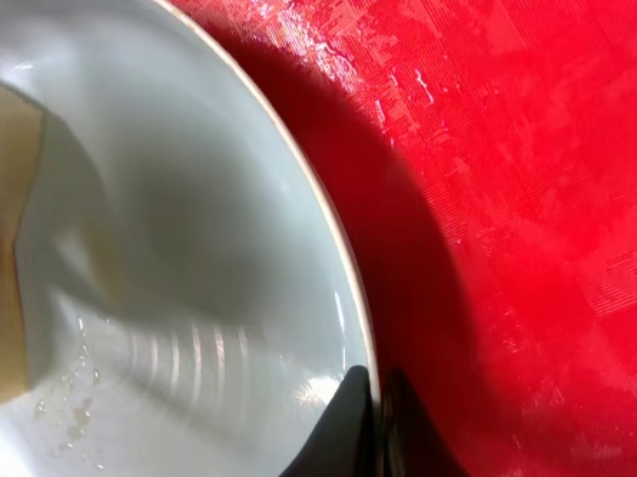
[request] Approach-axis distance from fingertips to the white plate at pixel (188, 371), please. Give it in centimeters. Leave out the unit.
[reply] 1.9
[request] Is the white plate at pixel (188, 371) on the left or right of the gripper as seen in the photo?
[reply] left
